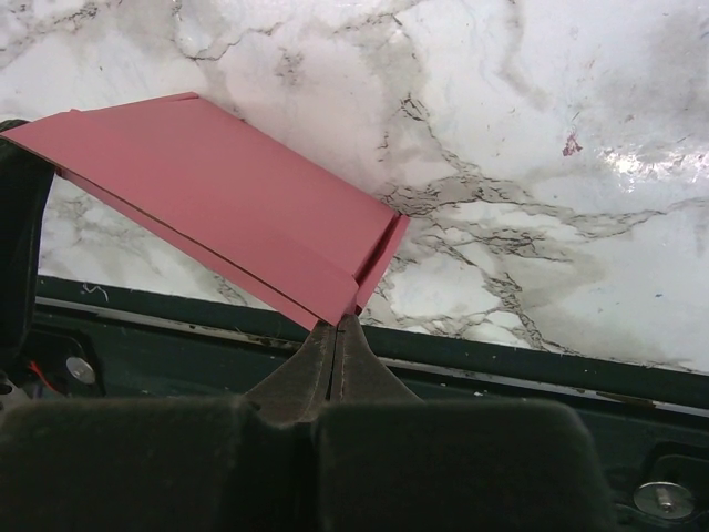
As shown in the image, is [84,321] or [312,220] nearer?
[312,220]

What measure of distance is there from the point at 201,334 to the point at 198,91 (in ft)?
0.573

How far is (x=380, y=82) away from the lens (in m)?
0.192

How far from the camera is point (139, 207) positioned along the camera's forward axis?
0.146 meters

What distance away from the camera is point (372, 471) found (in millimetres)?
31

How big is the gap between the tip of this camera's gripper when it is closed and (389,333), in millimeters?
118

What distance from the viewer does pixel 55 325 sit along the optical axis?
0.360 m

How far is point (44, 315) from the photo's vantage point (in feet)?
1.181

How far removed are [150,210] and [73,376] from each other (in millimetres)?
317

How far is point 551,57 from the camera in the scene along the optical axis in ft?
0.550

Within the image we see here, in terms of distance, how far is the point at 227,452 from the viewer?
36mm

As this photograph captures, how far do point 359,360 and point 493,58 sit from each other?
140 mm

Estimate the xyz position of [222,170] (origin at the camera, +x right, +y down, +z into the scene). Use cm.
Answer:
(-5.6, -4.0, 17.8)

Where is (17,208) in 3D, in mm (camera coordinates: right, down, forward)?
(-117, -20, 148)

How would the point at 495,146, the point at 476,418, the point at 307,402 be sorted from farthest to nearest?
the point at 495,146, the point at 307,402, the point at 476,418

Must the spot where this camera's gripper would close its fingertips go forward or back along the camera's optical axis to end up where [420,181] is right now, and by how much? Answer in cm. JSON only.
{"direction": "forward", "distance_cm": 5.9}

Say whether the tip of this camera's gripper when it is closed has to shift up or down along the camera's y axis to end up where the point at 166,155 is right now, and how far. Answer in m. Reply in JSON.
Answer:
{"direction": "up", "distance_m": 0.063}

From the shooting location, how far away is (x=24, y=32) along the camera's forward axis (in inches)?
9.27

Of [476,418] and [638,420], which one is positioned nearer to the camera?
[476,418]

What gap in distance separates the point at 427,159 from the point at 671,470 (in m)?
0.215

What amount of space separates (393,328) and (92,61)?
0.221 meters

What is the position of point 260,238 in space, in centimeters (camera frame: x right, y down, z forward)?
(-3.5, -1.1, 15.8)

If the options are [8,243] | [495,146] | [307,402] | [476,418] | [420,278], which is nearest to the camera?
[476,418]

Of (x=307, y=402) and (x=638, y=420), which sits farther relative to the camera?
(x=638, y=420)

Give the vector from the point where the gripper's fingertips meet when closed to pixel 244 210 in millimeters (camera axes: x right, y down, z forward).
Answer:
(-37, -42, 16)

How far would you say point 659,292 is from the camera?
0.197 metres

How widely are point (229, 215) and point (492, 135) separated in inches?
4.56
